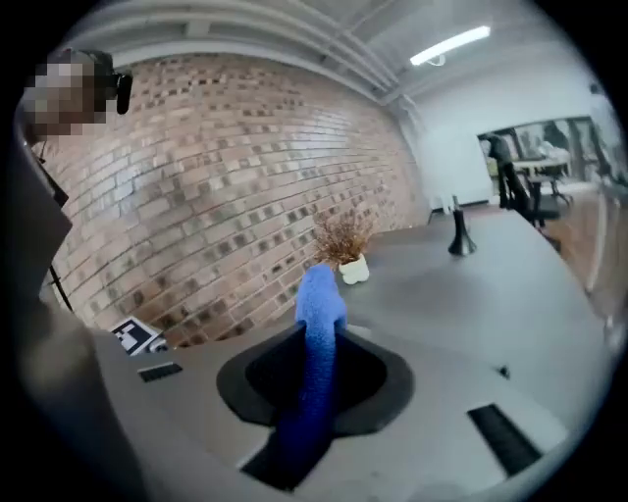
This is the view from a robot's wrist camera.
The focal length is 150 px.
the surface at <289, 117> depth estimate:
71.6cm
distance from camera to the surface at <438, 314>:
24.6cm
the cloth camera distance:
9.6cm
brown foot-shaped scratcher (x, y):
Not in this picture
